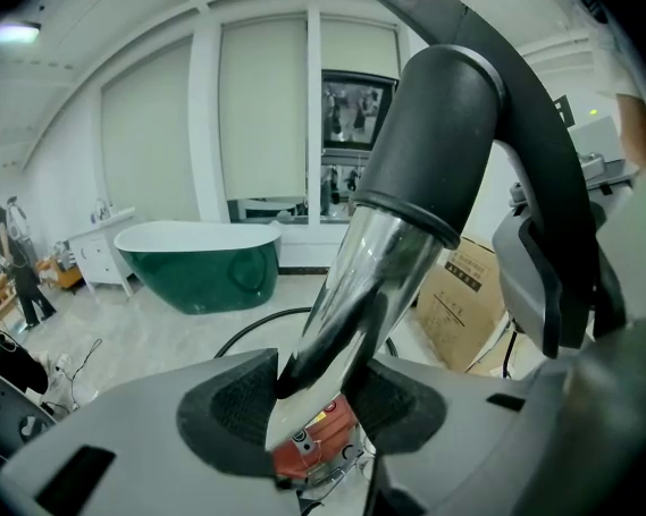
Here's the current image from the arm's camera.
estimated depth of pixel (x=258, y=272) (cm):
108.4
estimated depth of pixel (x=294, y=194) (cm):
149.3
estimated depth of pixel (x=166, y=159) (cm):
112.3
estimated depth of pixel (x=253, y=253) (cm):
98.9
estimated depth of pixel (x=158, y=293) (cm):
86.3
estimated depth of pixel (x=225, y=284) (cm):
99.2
